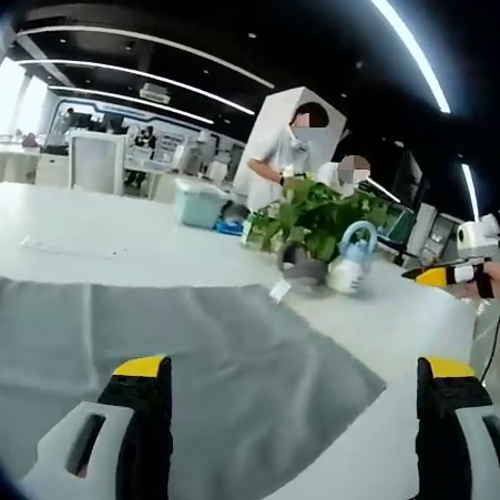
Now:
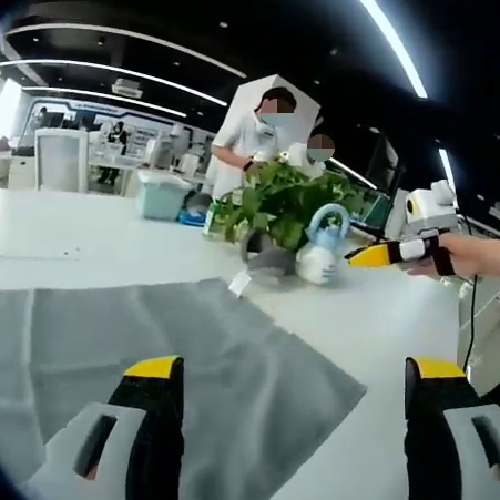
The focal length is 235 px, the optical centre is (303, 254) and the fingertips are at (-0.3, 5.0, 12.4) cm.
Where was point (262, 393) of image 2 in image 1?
[303, 382]
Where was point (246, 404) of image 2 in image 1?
[291, 390]
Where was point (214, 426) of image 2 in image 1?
[265, 407]
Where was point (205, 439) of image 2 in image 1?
[258, 418]
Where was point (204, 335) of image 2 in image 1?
[254, 333]
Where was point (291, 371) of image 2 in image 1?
[327, 366]
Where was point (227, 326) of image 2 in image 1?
[272, 326]
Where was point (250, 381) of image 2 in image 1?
[293, 372]
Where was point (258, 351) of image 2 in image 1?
[300, 348]
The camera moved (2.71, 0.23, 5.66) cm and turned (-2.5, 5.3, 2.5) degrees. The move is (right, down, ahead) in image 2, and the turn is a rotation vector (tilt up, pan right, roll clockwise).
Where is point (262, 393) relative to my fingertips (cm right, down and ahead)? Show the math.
Match in image 1: (303, 382)
Lens distortion: too large to triangulate
Depth: about 22.0 cm
Right of the camera: about -4.4 cm
Down from the camera: about 15.0 cm
From the fingertips = (right, down, depth) - fingertips = (-4.4, 15.0, 22.0) - (-0.3, 5.0, 12.4) = (-4.1, 10.0, 9.6) cm
Between the fingers? no
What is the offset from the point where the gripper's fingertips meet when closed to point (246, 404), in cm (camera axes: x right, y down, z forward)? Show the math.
Match in image 1: (291, 390)
Lens distortion: too large to triangulate
Depth: about 19.8 cm
Right of the camera: about -5.7 cm
Down from the camera: about 15.2 cm
From the fingertips = (right, down, depth) - fingertips = (-5.7, 15.2, 19.8) - (-0.3, 5.0, 12.4) = (-5.4, 10.2, 7.4) cm
Between the fingers? no
